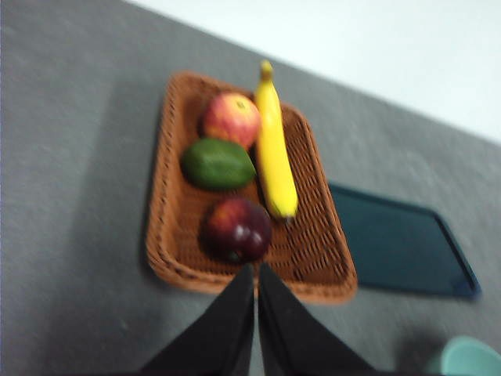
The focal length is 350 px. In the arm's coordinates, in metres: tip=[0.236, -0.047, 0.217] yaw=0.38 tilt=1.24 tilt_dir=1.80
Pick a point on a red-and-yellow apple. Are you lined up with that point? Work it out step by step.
Red-and-yellow apple: pixel (231, 119)
Going straight down, the gripper lands: below the picture
Offset right in the picture ≈ 0.015 m
Offset up in the picture ≈ 0.279 m
Picture right, in the arm's axes = (cos(yaw), sin(yaw)) = (cos(0.38), sin(0.38)) = (0.929, 0.371)
Picture up, in the arm's axes = (-sin(yaw), cos(yaw)) = (-0.371, 0.929)
Move = offset right × picture right + offset up × picture up = 0.015 × (0.929, 0.371) + 0.279 × (-0.371, 0.929) = (-0.090, 0.265) m
Goal = tip + move = (0.236, -0.047) + (-0.090, 0.265) = (0.146, 0.218) m
Length of the move = √((-0.090)² + 0.265²) = 0.280 m
Lined up (within 0.02 m)? 0.280 ≥ 0.02, so no
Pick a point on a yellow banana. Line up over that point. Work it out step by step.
Yellow banana: pixel (274, 146)
Going straight down, the gripper lands: below the picture
Offset right in the picture ≈ 0.077 m
Offset up in the picture ≈ 0.284 m
Picture right, in the arm's axes = (cos(yaw), sin(yaw)) = (cos(0.38), sin(0.38)) = (0.929, 0.371)
Picture up, in the arm's axes = (-sin(yaw), cos(yaw)) = (-0.371, 0.929)
Move = offset right × picture right + offset up × picture up = 0.077 × (0.929, 0.371) + 0.284 × (-0.371, 0.929) = (-0.034, 0.292) m
Goal = tip + move = (0.236, -0.047) + (-0.034, 0.292) = (0.202, 0.245) m
Length of the move = √((-0.034)² + 0.292²) = 0.294 m
Lined up already (within 0.02 m)? 0.294 ≥ 0.02, so no
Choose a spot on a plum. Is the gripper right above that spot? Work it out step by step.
Plum: pixel (237, 229)
Going straight down, the gripper lands: below the picture
Offset right in the picture ≈ 0.037 m
Offset up in the picture ≈ 0.140 m
Picture right, in the arm's axes = (cos(yaw), sin(yaw)) = (cos(0.38), sin(0.38)) = (0.929, 0.371)
Picture up, in the arm's axes = (-sin(yaw), cos(yaw)) = (-0.371, 0.929)
Move = offset right × picture right + offset up × picture up = 0.037 × (0.929, 0.371) + 0.140 × (-0.371, 0.929) = (-0.018, 0.144) m
Goal = tip + move = (0.236, -0.047) + (-0.018, 0.144) = (0.218, 0.097) m
Length of the move = √((-0.018)² + 0.144²) = 0.145 m
Lined up (within 0.02 m)? 0.145 ≥ 0.02, so no
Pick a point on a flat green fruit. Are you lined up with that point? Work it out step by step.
Flat green fruit: pixel (219, 164)
Going straight down, the gripper lands: below the picture
Offset right in the picture ≈ 0.012 m
Offset up in the picture ≈ 0.219 m
Picture right, in the arm's axes = (cos(yaw), sin(yaw)) = (cos(0.38), sin(0.38)) = (0.929, 0.371)
Picture up, in the arm's axes = (-sin(yaw), cos(yaw)) = (-0.371, 0.929)
Move = offset right × picture right + offset up × picture up = 0.012 × (0.929, 0.371) + 0.219 × (-0.371, 0.929) = (-0.070, 0.208) m
Goal = tip + move = (0.236, -0.047) + (-0.070, 0.208) = (0.166, 0.161) m
Length of the move = √((-0.070)² + 0.208²) = 0.219 m
Lined up (within 0.02 m)? 0.219 ≥ 0.02, so no
